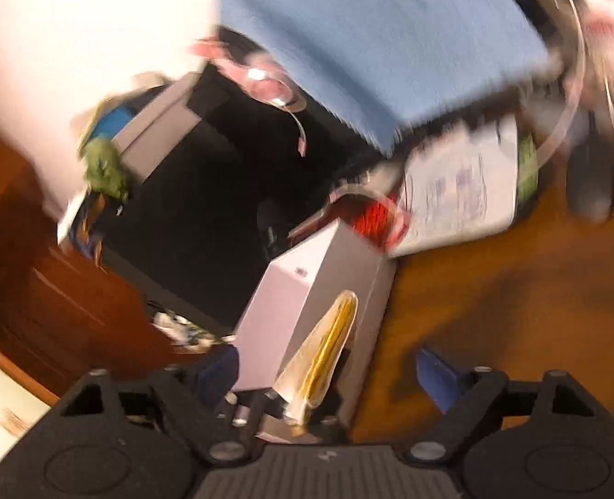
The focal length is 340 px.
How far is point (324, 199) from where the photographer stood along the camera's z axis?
0.636m

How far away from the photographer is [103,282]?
6.826ft

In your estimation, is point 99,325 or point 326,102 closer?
point 326,102

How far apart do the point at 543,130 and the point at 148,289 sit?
0.718 meters

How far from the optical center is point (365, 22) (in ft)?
1.225

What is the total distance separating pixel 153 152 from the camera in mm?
634

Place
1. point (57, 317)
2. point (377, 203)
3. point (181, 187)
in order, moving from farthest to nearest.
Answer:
point (57, 317), point (181, 187), point (377, 203)

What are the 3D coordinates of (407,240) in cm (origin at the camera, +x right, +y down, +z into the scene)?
(13.3, -1.2, 44.2)

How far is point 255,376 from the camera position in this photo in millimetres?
528

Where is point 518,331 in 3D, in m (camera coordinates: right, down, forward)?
(0.186, 0.071, 0.254)

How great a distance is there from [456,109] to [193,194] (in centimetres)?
51.6

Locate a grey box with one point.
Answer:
(295, 295)

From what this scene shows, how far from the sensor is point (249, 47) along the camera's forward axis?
43.9 cm

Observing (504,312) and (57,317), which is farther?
(57,317)

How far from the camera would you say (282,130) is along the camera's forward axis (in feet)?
1.970

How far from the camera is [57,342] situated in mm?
1808

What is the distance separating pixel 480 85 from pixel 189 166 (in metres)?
0.552

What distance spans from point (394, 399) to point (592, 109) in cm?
40.3
